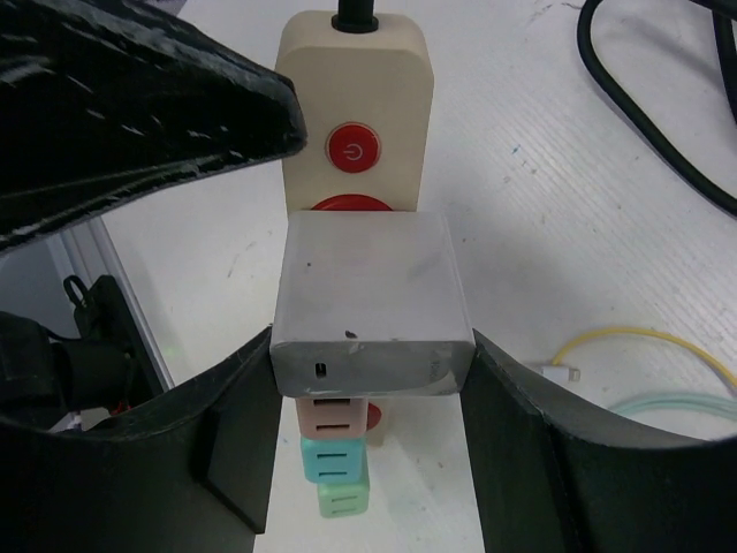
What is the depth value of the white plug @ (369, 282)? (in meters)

0.132 m.

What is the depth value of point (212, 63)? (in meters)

0.066 m.

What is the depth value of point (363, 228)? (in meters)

0.149 m.

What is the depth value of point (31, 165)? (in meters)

0.074 m.

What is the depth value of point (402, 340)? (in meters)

0.118 m.

